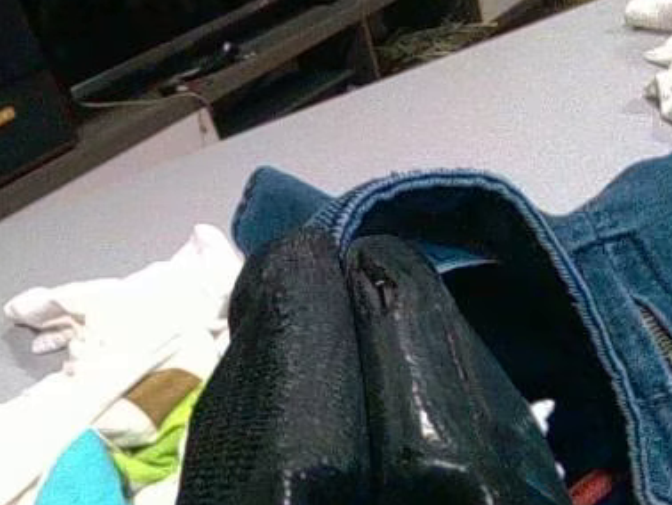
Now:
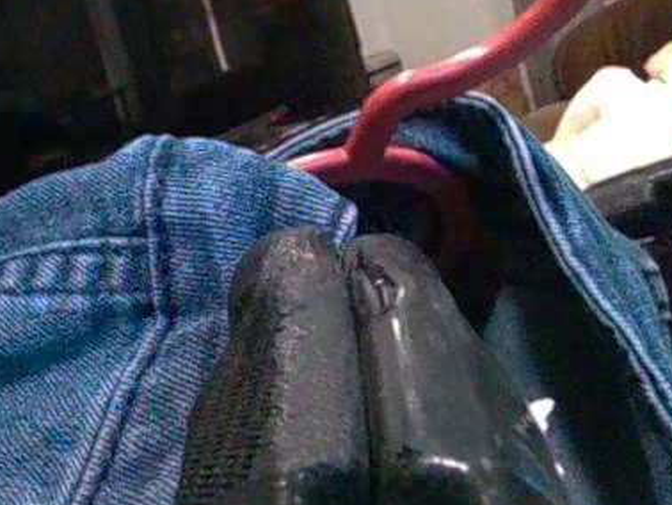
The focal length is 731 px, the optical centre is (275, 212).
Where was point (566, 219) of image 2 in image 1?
moved
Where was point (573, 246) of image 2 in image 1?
moved
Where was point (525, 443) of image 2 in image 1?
on the gripper
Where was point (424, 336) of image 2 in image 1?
on the gripper
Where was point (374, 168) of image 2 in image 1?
moved
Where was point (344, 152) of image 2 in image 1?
moved
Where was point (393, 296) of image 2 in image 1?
on the gripper
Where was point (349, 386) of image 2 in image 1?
on the gripper
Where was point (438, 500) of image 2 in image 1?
on the gripper
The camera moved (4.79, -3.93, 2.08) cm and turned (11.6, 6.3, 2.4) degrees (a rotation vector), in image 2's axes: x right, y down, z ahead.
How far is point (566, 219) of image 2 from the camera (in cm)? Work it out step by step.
Same point in image 1: it moved, so can't triangulate
Estimated depth ~ 10.6 cm
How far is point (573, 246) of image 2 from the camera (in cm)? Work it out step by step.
Same point in image 1: it moved, so can't triangulate
Estimated depth ~ 10.5 cm
